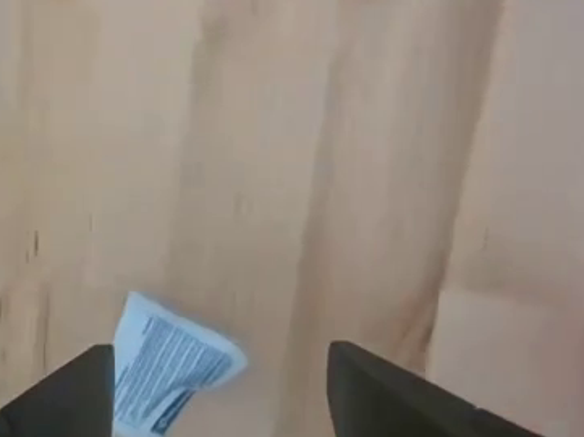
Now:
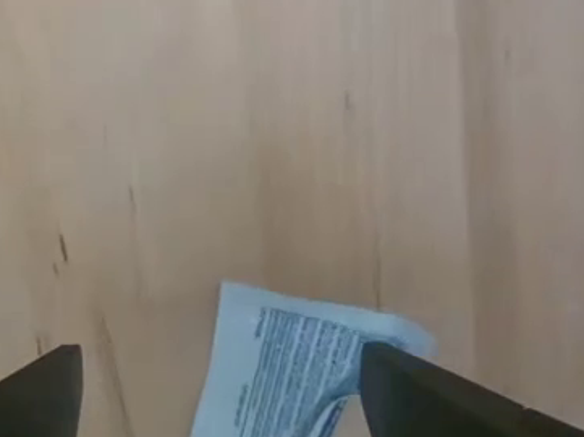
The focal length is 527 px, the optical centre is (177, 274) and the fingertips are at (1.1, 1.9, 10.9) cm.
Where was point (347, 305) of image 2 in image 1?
[204, 326]
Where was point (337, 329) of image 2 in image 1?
[193, 340]
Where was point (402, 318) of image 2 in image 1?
[235, 344]
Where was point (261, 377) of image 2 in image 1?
[138, 362]
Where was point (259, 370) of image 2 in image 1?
[139, 357]
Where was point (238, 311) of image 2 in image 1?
[136, 313]
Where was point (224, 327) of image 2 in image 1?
[124, 322]
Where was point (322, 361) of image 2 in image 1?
[179, 359]
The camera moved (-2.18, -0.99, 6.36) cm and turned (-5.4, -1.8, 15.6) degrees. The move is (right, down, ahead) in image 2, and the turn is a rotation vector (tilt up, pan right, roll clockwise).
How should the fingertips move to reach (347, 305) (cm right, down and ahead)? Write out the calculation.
Same point in image 1: (204, 326)
Lens distortion: small
Without the rotation = (204, 326) rotated by (5.4, 1.8, -15.6) degrees = (227, 265)
Disparity in x = 227 - 347 = -120 px
Pixels from centre = 227 - 177 = 50 px
Depth = (focal length · move right - pixels from centre · move ahead) / disparity = (527 · (-2.18) - 50 · 6.36) / (-120) = (-1148.86 - 318) / (-120) = -1466.86 / (-120) = 12.2 cm
Right of the camera = (x - centre x) · depth / focal length = (347 - 177) · 12.2 / 527 = 3.9 cm
Down from the camera = (y - centre y) · depth / focal length = (305 - 274) · 12.2 / 527 = 0.7 cm
Offset = (right, down, depth) - fingertips = (3.9, 0.7, 12.2) - (1.1, 1.9, 10.9) = (2.8, -1.2, 1.3) cm
Between the fingers? no
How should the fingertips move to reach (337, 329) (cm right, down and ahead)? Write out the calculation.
Same point in image 1: (193, 340)
Lens distortion: small
Without the rotation = (193, 340) rotated by (5.4, 1.8, -15.6) degrees = (220, 282)
Disparity in x = 220 - 337 = -117 px
Pixels from centre = 220 - 177 = 43 px
Depth = (focal length · move right - pixels from centre · move ahead) / disparity = (527 · (-2.18) - 43 · 6.36) / (-117) = (-1148.86 - 273.48) / (-117) = -1422.34 / (-117) = 12.2 cm
Right of the camera = (x - centre x) · depth / focal length = (337 - 177) · 12.2 / 527 = 3.7 cm
Down from the camera = (y - centre y) · depth / focal length = (329 - 274) · 12.2 / 527 = 1.3 cm
Offset = (right, down, depth) - fingertips = (3.7, 1.3, 12.2) - (1.1, 1.9, 10.9) = (2.6, -0.6, 1.3) cm
Between the fingers? maybe
